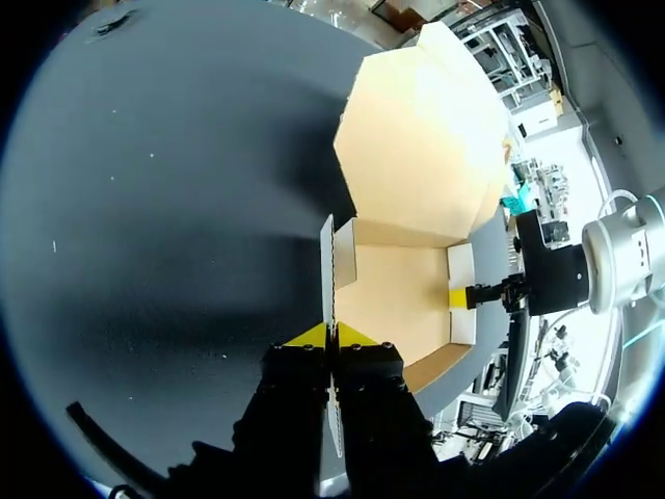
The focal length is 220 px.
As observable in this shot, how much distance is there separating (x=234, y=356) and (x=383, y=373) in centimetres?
10.2

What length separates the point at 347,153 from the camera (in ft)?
0.376

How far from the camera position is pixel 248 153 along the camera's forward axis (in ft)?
0.489

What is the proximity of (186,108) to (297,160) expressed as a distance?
0.360 ft

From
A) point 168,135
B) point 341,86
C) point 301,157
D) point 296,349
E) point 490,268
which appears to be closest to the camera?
point 296,349

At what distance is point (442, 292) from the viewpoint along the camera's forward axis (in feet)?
0.832

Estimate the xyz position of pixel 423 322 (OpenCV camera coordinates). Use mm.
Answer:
(101, 89, 224)

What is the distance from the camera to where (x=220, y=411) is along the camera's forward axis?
0.341ft

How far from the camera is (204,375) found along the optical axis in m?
0.106

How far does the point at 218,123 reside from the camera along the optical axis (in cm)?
13.7

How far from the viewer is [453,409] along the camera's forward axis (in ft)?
3.671

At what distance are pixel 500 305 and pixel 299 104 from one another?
0.582 metres

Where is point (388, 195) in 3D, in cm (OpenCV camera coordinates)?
(3.7, -3.3, 14.4)

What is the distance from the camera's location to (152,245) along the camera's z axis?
10.3 centimetres

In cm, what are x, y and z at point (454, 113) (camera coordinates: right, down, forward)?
(9.0, -9.8, 12.5)

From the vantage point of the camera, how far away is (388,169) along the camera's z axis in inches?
5.15

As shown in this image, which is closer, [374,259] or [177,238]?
[177,238]

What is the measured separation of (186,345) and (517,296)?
290 millimetres

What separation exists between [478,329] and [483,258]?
140mm

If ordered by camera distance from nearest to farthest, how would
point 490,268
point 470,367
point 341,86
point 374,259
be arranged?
point 374,259 < point 341,86 < point 470,367 < point 490,268

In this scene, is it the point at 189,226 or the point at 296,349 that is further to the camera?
the point at 189,226

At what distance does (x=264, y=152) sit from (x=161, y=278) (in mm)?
119

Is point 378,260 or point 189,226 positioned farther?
point 378,260
